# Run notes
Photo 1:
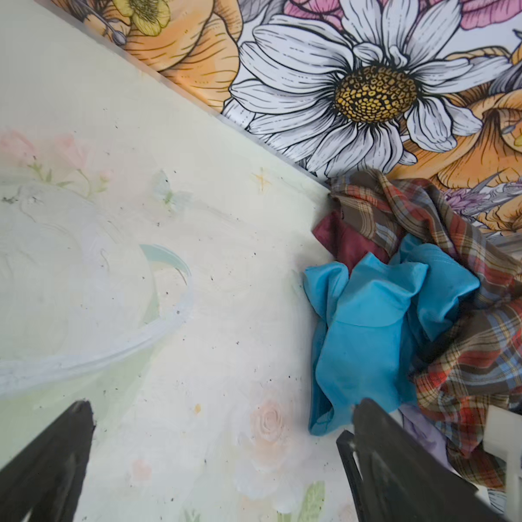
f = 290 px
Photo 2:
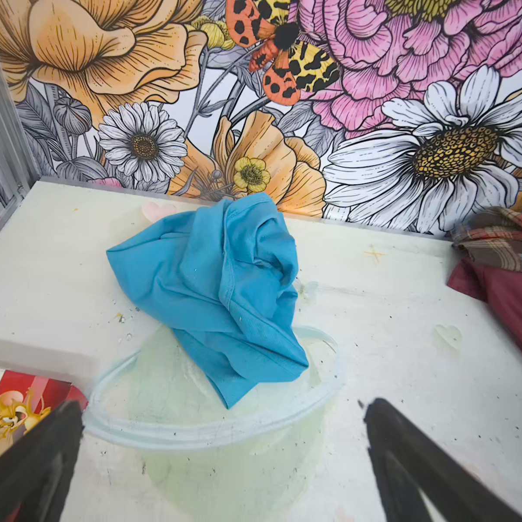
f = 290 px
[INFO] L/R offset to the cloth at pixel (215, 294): Left by 0.7 centimetres
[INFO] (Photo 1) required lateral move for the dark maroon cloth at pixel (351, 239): Right
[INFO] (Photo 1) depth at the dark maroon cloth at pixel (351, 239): 41.3 centimetres
